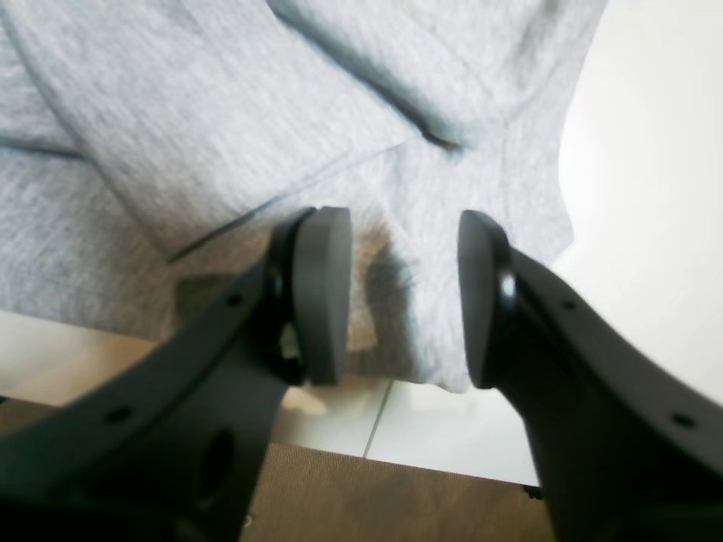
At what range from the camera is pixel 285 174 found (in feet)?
0.459

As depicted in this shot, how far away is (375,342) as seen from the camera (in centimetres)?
15.9

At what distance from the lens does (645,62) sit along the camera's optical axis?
6.53 inches

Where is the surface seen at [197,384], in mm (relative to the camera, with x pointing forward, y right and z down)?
(65, -24, 17)

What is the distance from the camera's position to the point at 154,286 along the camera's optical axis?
6.29 inches

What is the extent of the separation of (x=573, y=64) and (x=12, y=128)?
0.190m

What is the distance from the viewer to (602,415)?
0.188 ft

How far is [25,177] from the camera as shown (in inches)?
5.80

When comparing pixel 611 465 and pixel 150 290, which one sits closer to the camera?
pixel 611 465

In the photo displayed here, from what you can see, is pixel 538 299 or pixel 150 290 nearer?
pixel 538 299

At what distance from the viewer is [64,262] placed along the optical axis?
155mm

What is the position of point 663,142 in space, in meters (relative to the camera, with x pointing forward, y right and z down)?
(0.173, 0.136, -0.058)

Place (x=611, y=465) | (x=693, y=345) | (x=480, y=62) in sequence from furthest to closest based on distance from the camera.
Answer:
(x=693, y=345) → (x=480, y=62) → (x=611, y=465)

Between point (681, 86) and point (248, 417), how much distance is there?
0.216 meters

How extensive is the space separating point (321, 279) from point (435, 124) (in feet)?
0.257

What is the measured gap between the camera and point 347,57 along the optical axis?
0.428 feet

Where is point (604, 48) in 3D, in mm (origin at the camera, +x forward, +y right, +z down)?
(163, 102, -93)

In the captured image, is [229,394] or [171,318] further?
[171,318]

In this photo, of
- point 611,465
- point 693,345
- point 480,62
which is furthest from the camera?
point 693,345

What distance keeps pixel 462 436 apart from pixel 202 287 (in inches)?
5.19

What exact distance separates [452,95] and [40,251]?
0.149 m

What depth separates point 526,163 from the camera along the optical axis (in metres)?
0.159

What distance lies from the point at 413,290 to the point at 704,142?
15.5 centimetres
